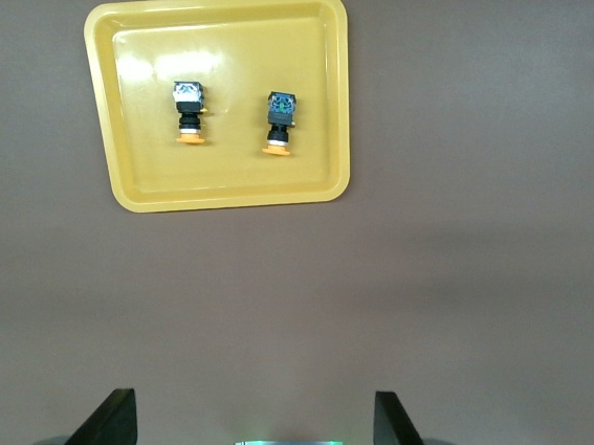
Question: Check the distance from my fingertips to the yellow tray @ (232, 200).
Answer: 44.4 cm

